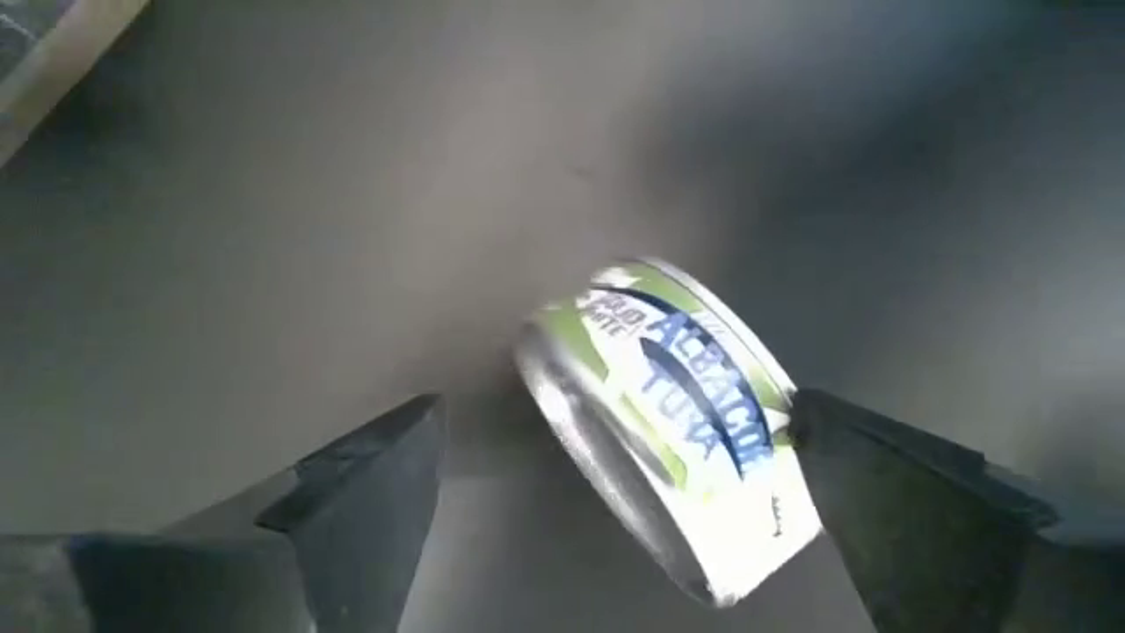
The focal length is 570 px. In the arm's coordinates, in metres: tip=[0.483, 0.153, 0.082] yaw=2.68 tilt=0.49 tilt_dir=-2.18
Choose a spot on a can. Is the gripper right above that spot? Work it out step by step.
Can: pixel (677, 422)
Going straight down, the gripper lands at: (625, 413)
Error right in the picture ≈ 0.009 m
Error up in the picture ≈ -0.002 m
Picture right, in the arm's axes = (cos(yaw), sin(yaw)) = (cos(2.68), sin(2.68)) = (-0.895, 0.445)
Picture up, in the arm's axes = (-sin(yaw), cos(yaw)) = (-0.445, -0.895)
Move = error right × picture right + error up × picture up = 0.009 × (-0.895, 0.445) + (-0.002) × (-0.445, -0.895) = (-0.007, 0.006) m
Goal = tip + move = (0.483, 0.153) + (-0.007, 0.006) = (0.476, 0.159) m
Length of the move = √((-0.007)² + 0.006²) = 0.009 m
Lined up (within 0.02 m)? 0.009 < 0.02, so yes
